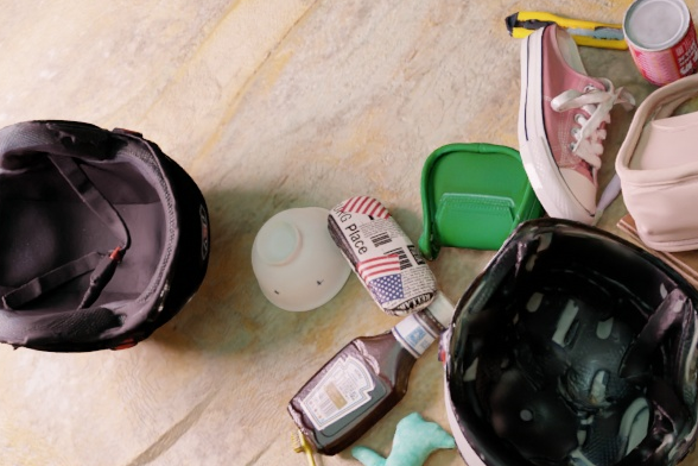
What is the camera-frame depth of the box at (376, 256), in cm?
111.1
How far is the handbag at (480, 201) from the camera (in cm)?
109.9
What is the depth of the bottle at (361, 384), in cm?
109.0
